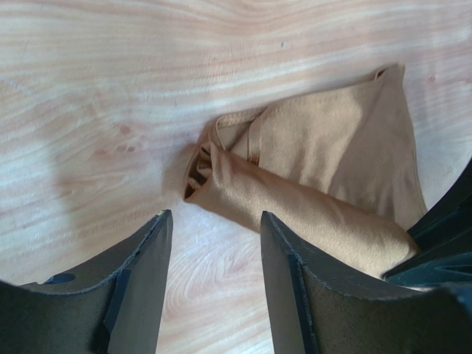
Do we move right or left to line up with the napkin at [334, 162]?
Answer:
right
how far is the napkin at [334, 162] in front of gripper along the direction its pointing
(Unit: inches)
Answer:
3.5 inches
